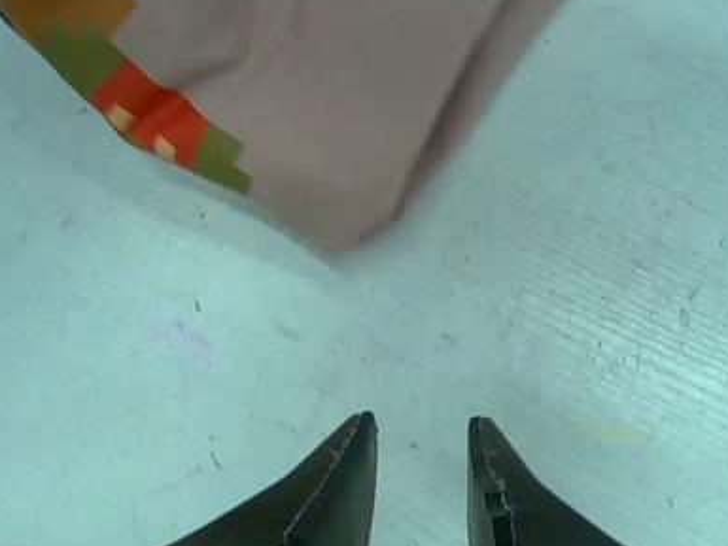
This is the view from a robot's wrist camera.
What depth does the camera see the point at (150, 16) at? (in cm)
25.7 cm

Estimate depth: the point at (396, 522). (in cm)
24.8 cm

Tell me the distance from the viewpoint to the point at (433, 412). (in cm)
25.1 cm

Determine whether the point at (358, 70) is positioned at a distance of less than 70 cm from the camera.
yep

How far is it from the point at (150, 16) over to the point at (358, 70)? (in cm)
6.9 cm

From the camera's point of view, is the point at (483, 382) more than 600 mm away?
nope

